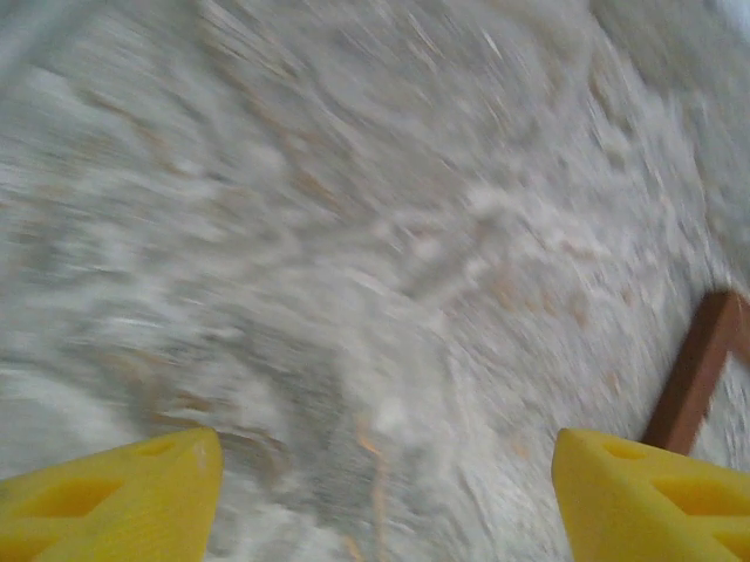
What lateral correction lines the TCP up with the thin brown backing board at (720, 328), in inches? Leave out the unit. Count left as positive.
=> -7
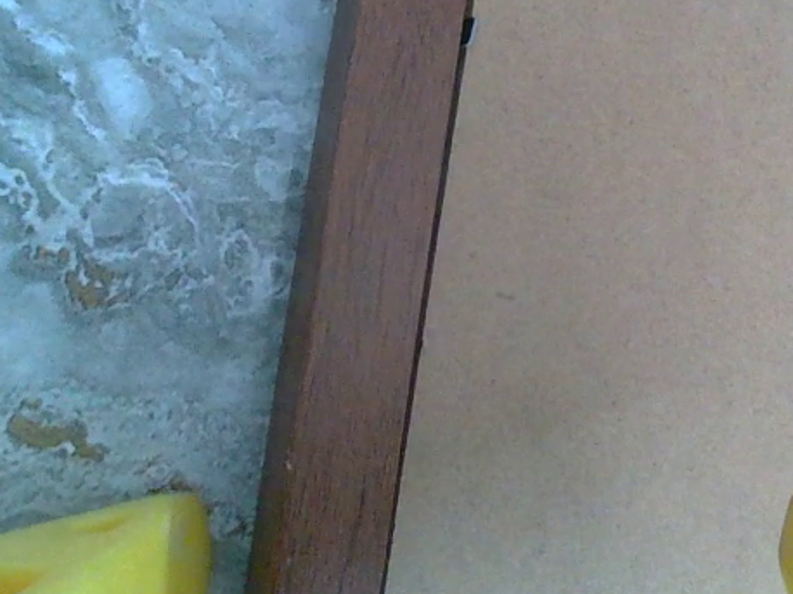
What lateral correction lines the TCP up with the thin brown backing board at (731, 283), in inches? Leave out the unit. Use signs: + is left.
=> -2
